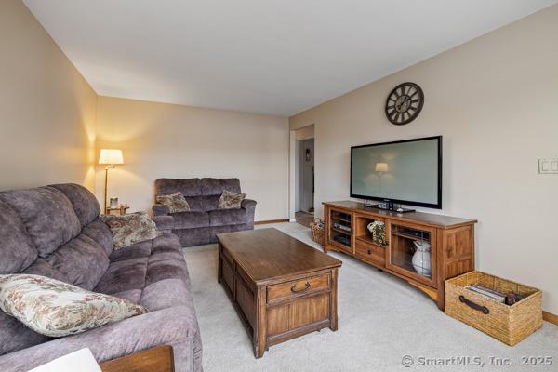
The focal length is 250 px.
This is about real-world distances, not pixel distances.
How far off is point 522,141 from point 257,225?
4.18 metres

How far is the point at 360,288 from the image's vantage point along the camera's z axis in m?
2.41

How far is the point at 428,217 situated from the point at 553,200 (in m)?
0.85

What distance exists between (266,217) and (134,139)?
2924 mm

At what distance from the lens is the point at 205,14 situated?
200cm

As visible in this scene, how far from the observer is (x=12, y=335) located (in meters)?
0.82

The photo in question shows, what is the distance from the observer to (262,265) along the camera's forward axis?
5.66 ft

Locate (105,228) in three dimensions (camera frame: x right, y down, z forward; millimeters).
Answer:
(-1505, 367, 2145)

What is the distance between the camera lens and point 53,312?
752mm

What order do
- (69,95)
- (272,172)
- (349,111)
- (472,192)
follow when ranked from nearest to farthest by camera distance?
(472,192) < (69,95) < (349,111) < (272,172)

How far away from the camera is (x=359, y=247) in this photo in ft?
9.65

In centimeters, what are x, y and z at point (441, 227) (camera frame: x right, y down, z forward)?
(135, 34, 205)

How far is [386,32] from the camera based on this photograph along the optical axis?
7.33 feet

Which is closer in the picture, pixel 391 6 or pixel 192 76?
pixel 391 6

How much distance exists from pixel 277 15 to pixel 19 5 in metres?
1.93

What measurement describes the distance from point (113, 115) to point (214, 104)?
5.47 feet

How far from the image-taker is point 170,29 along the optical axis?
2.21 m

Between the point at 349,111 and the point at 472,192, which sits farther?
the point at 349,111

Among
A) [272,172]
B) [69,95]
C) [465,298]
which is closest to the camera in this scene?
[465,298]

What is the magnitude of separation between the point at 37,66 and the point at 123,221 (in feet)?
4.94

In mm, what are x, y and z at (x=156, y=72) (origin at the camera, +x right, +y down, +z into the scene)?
(-1548, -1442, 3127)

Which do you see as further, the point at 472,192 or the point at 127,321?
the point at 472,192

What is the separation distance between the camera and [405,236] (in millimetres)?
2439
